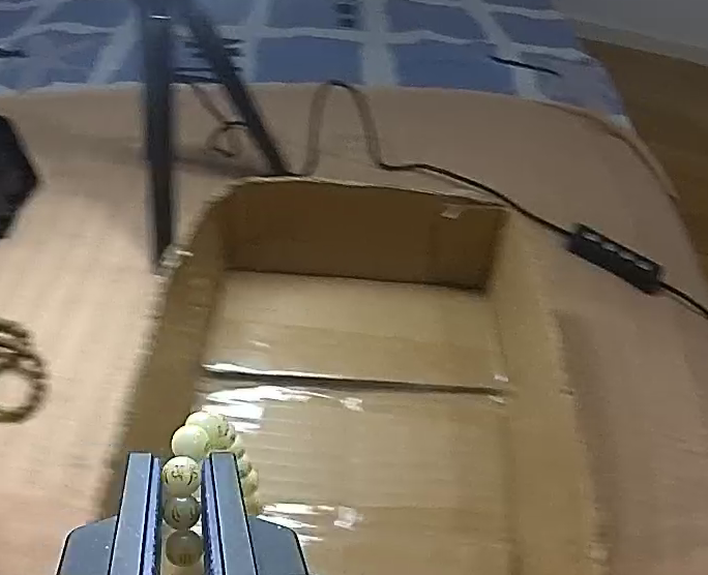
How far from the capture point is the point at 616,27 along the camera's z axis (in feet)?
5.063

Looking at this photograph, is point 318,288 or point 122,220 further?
point 122,220

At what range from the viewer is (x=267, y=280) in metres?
0.365

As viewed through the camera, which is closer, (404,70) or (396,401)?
(396,401)

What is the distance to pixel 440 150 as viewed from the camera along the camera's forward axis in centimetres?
49.0

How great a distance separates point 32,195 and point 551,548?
1.343ft

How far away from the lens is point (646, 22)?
1.522 m

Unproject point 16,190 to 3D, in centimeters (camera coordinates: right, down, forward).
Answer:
(-23.5, -7.1, 40.1)

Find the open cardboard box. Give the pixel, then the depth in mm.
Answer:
(360, 211), 349 mm

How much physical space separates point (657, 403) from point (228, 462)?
0.303m

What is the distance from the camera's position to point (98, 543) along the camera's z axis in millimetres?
83

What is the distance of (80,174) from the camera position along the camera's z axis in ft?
1.465

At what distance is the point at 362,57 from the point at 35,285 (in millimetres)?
419

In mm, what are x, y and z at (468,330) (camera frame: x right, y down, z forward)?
(64, 23, 350)

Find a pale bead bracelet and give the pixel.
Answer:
[195, 444]

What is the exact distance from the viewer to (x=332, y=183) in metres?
0.340

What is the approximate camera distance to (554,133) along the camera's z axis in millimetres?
527

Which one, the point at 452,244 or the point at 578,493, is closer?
the point at 578,493

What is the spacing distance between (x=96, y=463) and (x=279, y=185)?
0.173m
